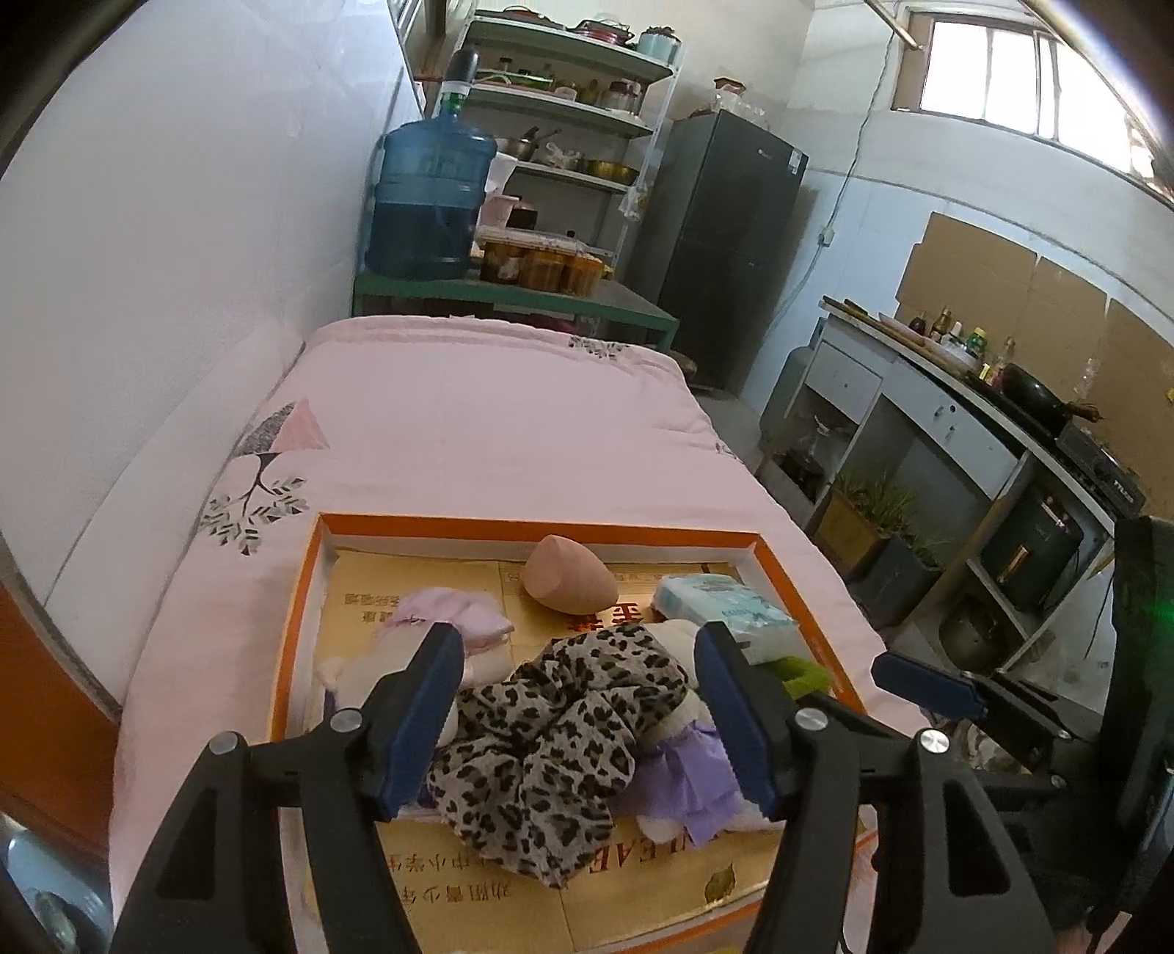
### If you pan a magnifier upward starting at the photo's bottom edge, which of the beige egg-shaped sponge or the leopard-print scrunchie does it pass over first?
the leopard-print scrunchie

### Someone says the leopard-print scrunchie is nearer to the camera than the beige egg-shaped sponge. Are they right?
yes

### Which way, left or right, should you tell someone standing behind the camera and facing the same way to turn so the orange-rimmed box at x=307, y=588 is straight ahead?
left

